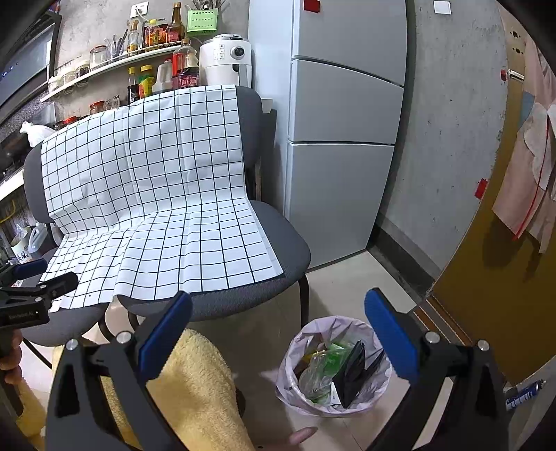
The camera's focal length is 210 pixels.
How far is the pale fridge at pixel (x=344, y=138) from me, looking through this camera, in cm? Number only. 64.8
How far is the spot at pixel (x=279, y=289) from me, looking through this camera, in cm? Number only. 37.7
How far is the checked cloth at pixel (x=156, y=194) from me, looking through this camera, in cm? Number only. 54.9
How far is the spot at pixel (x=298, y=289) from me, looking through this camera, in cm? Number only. 93.3
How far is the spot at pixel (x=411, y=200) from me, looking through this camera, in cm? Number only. 84.5
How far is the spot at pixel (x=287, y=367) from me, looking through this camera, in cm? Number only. 40.6
